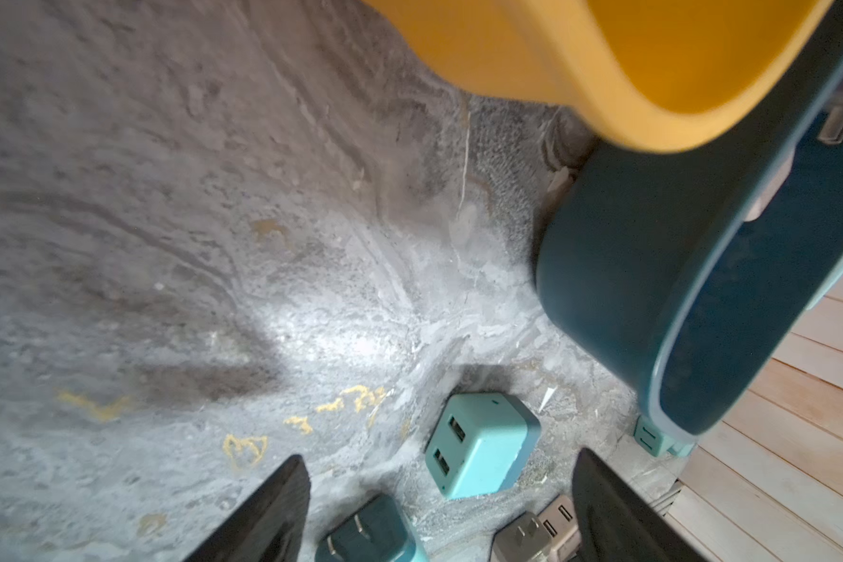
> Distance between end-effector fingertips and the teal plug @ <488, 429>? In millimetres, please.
That's about 52 mm.
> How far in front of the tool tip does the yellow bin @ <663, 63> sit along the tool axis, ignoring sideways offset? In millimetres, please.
27 mm ahead.
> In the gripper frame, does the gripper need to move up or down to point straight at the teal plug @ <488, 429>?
It's down in the gripper's frame.
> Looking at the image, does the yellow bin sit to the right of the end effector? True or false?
true
